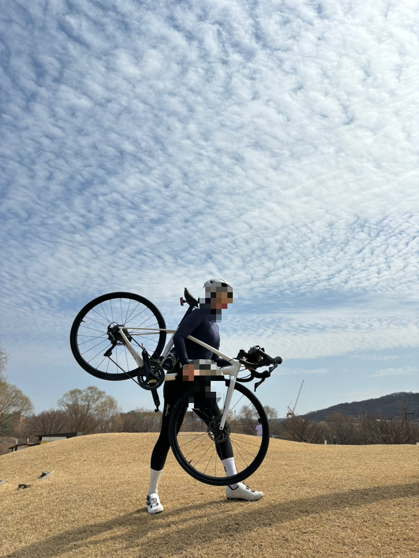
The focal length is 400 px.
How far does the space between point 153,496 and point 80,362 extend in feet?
7.07

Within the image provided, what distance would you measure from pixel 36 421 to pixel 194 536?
232ft

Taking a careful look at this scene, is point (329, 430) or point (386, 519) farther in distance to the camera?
point (329, 430)

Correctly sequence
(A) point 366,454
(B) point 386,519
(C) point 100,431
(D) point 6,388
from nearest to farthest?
(B) point 386,519 < (A) point 366,454 < (D) point 6,388 < (C) point 100,431

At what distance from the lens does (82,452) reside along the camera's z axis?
631 inches

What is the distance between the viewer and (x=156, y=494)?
18.5 ft

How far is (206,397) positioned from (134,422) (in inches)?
2565

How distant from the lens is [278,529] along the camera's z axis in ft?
14.8

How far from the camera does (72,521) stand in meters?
5.48

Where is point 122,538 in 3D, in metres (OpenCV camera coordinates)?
(-1.03, 3.07, 4.68)

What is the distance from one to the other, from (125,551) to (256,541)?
1433 mm

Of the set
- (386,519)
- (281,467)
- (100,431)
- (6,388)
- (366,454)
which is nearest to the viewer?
(386,519)

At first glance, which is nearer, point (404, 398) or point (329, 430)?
point (404, 398)

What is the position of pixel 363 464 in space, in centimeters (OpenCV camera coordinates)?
(426, 512, 1095)

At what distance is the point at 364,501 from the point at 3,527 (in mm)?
4963

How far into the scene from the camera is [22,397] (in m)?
49.6

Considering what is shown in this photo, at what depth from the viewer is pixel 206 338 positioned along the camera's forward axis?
5.35 metres

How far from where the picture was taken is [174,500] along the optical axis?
239 inches

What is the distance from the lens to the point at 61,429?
6081cm

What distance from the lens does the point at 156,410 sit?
5.02 metres

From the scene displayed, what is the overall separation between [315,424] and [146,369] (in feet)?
208

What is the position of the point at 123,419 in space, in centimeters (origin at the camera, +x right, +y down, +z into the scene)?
(-1537, 2497, 7044)
